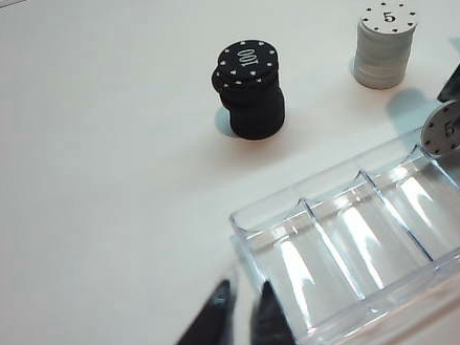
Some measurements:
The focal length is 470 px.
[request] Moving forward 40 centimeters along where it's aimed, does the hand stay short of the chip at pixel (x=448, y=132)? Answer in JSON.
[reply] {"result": false}
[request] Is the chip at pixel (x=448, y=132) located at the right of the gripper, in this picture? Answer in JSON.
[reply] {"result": true}
